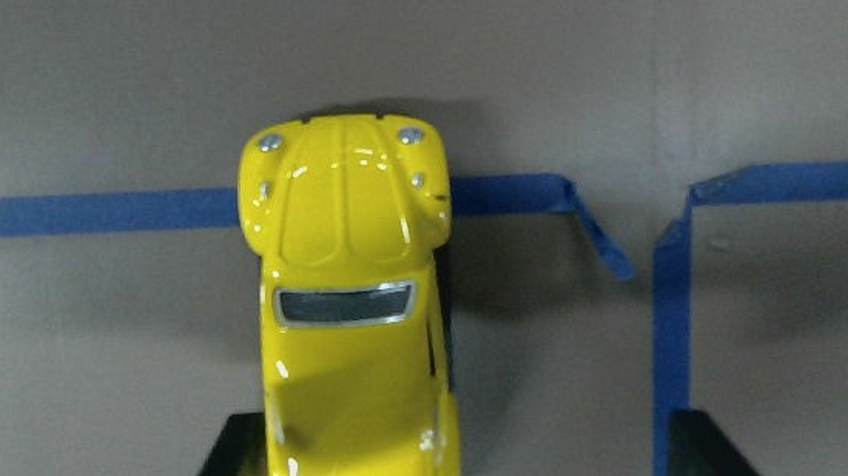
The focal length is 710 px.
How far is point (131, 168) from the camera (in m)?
0.18
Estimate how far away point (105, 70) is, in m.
0.18
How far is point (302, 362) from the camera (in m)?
0.15
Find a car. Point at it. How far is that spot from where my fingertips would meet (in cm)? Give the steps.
Where the fingertips would meet: pixel (470, 426), depth ≈ 16.0 cm
Car: pixel (344, 205), depth ≈ 15.8 cm
Ahead = object depth - fingertip depth = 15.8 - 16.0 = -0.2 cm
Right of the fingertips ≈ -2.8 cm
Down from the fingertips ≈ -5.0 cm
Total distance = sqrt(ahead^2 + right^2 + down^2) = sqrt((-0.2)^2 + (-2.8)^2 + (-5.0)^2) = 5.7 cm
